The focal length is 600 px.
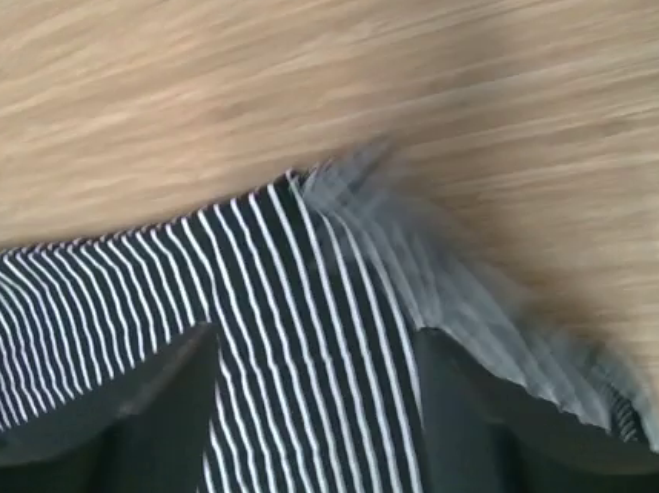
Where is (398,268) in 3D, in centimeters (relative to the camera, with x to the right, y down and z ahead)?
(2.8, 0.9, 24.7)

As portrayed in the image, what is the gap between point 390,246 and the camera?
24.8cm

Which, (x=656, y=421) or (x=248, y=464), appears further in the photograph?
(x=248, y=464)

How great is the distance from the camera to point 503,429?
0.081 meters

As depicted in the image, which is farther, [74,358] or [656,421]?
[74,358]

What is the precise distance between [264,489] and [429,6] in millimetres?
228

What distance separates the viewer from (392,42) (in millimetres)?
234

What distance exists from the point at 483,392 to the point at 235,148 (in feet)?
0.653

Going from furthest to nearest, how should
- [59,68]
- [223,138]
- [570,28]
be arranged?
[59,68]
[223,138]
[570,28]

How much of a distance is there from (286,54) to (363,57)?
3.4 cm

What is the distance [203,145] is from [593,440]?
0.760 feet

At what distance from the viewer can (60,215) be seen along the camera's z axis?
0.323 m

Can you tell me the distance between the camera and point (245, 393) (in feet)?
0.934

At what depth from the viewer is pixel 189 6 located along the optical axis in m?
0.267

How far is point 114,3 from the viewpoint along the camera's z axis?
28.2 centimetres

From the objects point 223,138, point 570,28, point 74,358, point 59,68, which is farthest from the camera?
point 74,358

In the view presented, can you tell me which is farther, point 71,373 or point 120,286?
point 71,373

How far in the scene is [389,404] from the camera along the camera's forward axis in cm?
25.7

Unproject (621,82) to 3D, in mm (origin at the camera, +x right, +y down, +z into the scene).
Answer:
(99, -56, 206)

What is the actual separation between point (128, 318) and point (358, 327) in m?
0.132

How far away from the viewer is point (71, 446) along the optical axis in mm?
69

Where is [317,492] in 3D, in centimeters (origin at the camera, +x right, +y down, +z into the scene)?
(-0.6, 11.5, 27.8)

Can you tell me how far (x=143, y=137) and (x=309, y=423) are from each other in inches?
6.17
